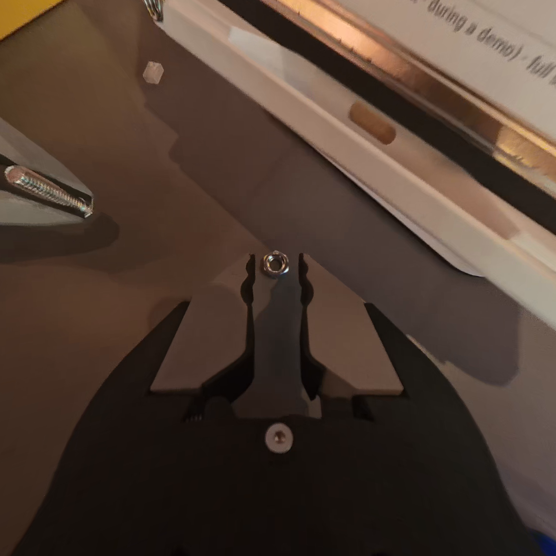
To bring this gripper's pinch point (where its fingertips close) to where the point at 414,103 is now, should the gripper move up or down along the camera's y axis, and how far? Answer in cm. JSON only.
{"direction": "up", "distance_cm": 3.9}

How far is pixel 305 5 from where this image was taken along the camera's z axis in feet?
0.25

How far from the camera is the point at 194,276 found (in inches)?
6.53

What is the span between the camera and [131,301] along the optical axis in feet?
0.54

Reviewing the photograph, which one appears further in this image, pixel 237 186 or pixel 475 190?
pixel 237 186

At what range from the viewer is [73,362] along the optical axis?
0.16 m

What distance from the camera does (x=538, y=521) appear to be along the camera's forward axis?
12.8 cm

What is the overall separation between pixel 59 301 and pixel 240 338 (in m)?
0.17

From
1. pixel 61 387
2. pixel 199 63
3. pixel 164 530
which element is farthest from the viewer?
pixel 199 63

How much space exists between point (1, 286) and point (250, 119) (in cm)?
22.6

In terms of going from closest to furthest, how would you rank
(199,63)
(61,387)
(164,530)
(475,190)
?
1. (164,530)
2. (475,190)
3. (61,387)
4. (199,63)

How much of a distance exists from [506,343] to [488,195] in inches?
5.09

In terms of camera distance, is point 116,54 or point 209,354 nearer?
point 209,354

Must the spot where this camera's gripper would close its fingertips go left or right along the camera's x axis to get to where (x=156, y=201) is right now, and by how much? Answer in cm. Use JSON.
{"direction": "left", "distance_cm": 9.2}

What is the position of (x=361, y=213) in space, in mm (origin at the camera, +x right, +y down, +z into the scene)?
(60, -46, 168)

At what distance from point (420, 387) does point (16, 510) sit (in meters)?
0.24

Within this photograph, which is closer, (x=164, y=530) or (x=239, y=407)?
(x=164, y=530)

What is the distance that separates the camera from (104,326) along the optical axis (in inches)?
6.39

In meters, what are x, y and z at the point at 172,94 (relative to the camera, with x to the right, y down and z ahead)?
(-0.089, -0.154, 0.196)

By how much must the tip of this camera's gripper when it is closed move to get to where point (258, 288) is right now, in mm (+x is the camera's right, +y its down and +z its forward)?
(-13, 21, 9)

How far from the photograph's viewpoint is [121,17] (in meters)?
0.21

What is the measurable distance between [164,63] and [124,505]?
287 millimetres

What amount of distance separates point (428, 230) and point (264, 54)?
83mm

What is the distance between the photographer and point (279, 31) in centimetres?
8.2

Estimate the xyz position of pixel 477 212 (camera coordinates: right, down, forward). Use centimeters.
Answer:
(5.8, -1.9, 6.7)

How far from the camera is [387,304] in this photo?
6.09 inches

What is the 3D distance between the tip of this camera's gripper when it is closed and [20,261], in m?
0.19
